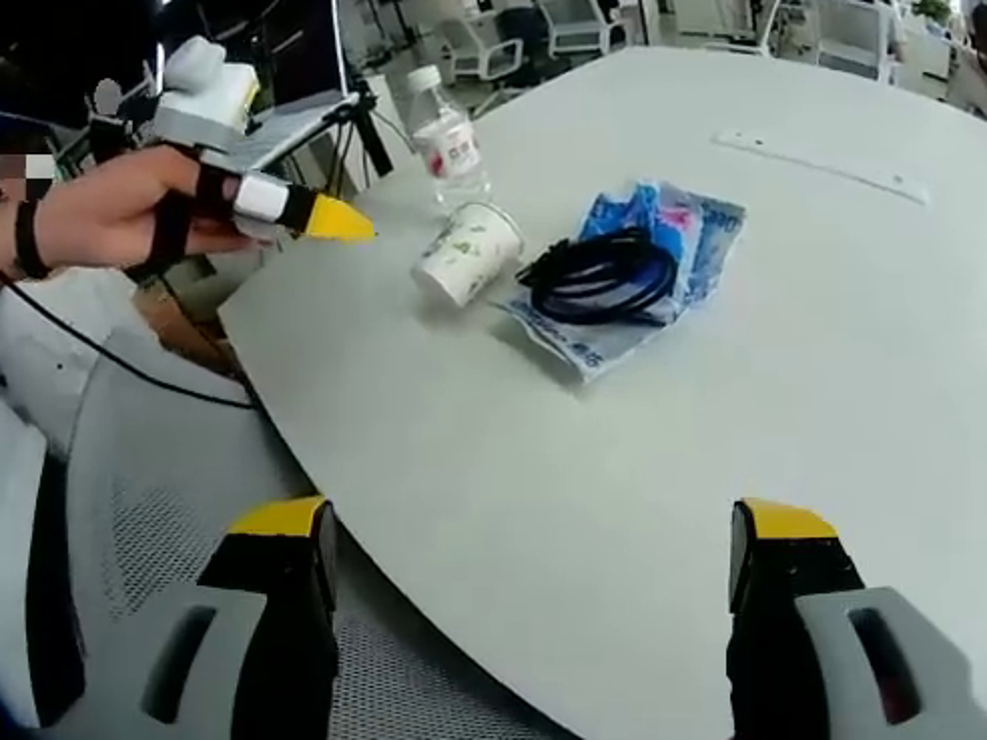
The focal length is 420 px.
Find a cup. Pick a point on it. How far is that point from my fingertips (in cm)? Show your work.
Where the fingertips would meet: pixel (557, 488), depth ≈ 12.8 cm
Cup: pixel (468, 253), depth ≈ 33.3 cm
Ahead = object depth − fingertip depth = 33.3 − 12.8 = 20.5 cm
Right of the fingertips ≈ -5.4 cm
Down from the fingertips ≈ -10.5 cm
Distance = √(ahead² + right² + down²) = √(20.5² + (-5.4)² + (-10.5)²) = 23.7 cm
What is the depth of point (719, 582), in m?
0.17
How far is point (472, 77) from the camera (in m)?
2.86
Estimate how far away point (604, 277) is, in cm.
27.3
